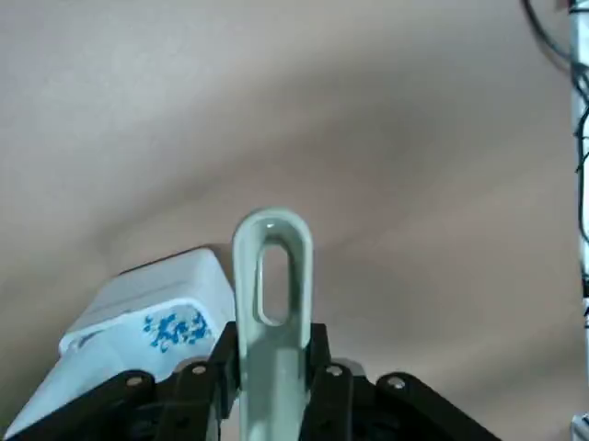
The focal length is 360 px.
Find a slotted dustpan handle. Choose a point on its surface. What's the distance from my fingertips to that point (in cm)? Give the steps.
Where the fingertips would meet: pixel (277, 341), depth ≈ 15.6 cm
Slotted dustpan handle: pixel (272, 400), depth ≈ 14.3 cm
Ahead = object depth - fingertip depth = 14.3 - 15.6 = -1.3 cm
Right of the fingertips ≈ -0.1 cm
Down from the fingertips ≈ 2.0 cm
Distance = sqrt(ahead^2 + right^2 + down^2) = sqrt((-1.3)^2 + (-0.1)^2 + 2.0^2) = 2.4 cm
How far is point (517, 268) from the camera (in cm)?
50.1
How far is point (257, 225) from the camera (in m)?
0.136
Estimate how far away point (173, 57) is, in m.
0.354
